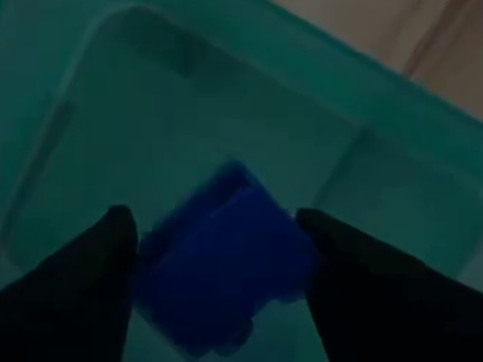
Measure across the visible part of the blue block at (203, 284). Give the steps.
Physical span: about 3.3 cm
Endpoints: (155, 327), (284, 212)
Span in the image = sqrt((284 - 155)^2 + (327 - 212)^2) = 173 px
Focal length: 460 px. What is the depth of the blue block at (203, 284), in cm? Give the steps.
Distance from the camera = focal length * physical span / span in the image = 460 * 3.3 / 173 = 8.8 cm
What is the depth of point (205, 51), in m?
0.163
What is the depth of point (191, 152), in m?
0.170
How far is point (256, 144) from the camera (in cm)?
17.0
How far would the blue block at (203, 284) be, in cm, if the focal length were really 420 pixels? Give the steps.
Distance from the camera = focal length * physical span / span in the image = 420 * 3.3 / 173 = 8.0 cm
